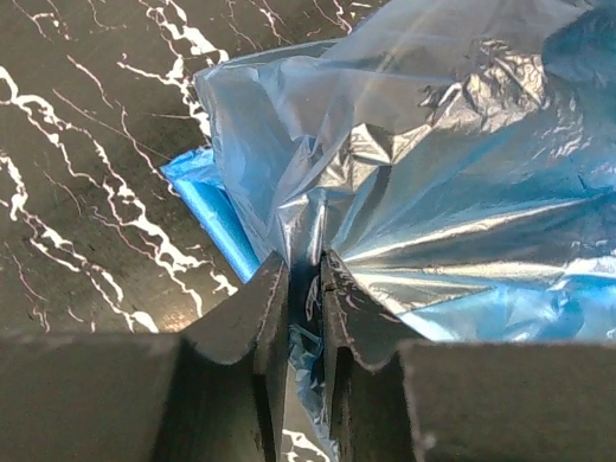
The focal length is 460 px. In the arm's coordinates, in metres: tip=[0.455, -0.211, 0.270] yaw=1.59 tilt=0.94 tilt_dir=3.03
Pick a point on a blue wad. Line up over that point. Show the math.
Blue wad: at (483, 147)
Where the gripper would land: (304, 256)
Gap right in the image ≈ 0.048 m
Gap up in the image ≈ 0.033 m
Image right, in the arm's axes = (cos(yaw), sin(yaw)) = (cos(1.59), sin(1.59)) = (-0.019, 1.000)
Image up, in the arm's axes = (-sin(yaw), cos(yaw)) = (-1.000, -0.019)
Move = gap right × image right + gap up × image up = 0.048 × (-0.019, 1.000) + 0.033 × (-1.000, -0.019) = (-0.034, 0.047) m
New position = tip + move = (0.455, -0.211) + (-0.034, 0.047) = (0.421, -0.164) m
Distance to move = √((-0.034)² + 0.047²) = 0.058 m
Lined up to begin with (within 0.02 m)? 0.058 ≥ 0.02, so no
